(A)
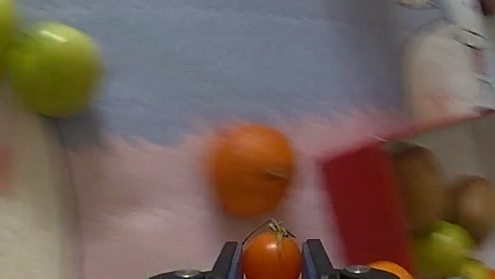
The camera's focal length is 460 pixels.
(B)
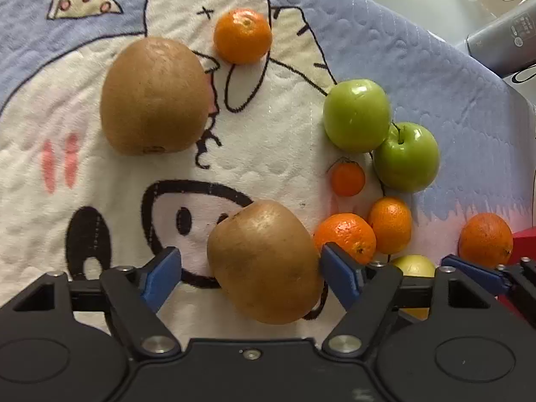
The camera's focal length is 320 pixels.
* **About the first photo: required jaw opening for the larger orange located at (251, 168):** 5.4 centimeters
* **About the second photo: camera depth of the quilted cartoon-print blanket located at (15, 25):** 15.4 centimeters
